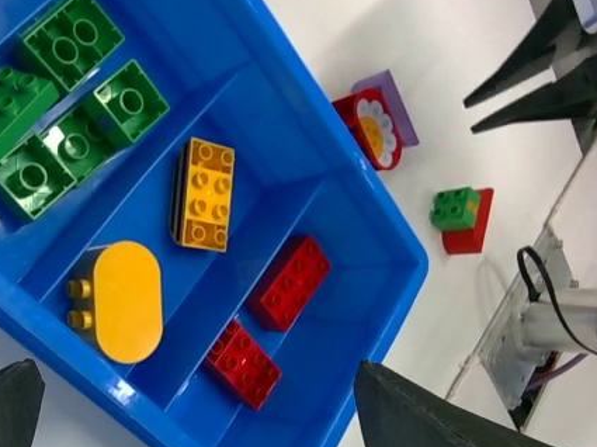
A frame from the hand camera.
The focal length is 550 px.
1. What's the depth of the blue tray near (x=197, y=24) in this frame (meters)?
0.295 meters
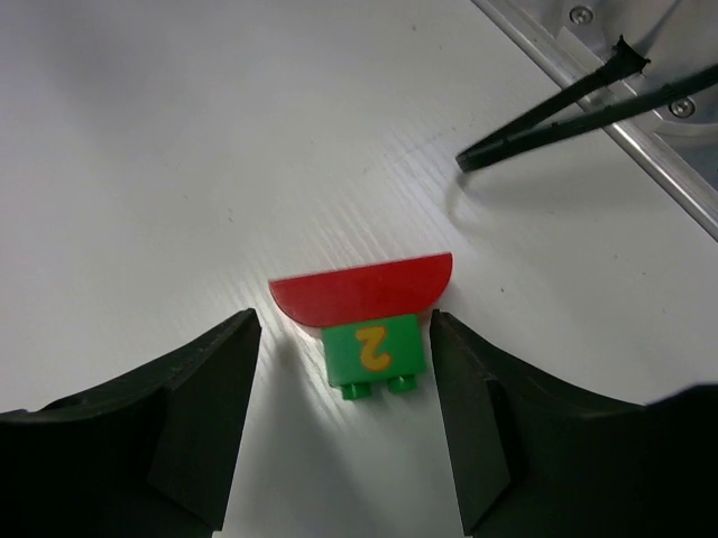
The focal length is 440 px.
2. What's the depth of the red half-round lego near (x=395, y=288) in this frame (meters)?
0.146 meters
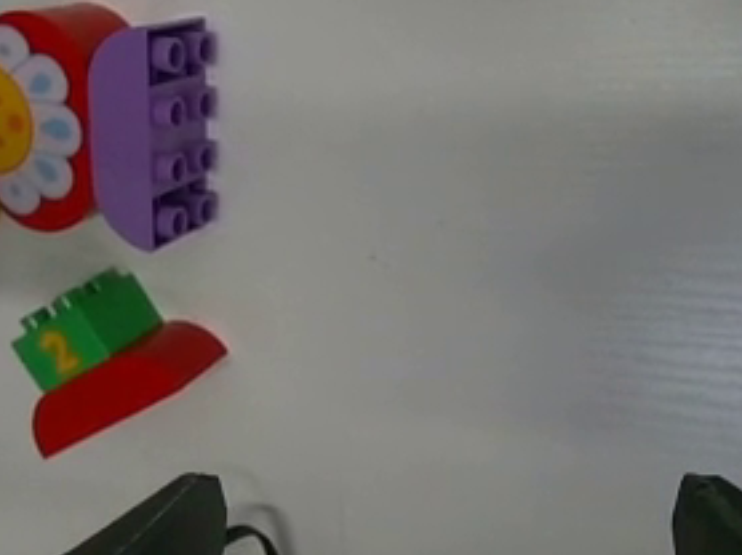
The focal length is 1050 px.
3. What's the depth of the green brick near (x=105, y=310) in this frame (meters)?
0.328 meters
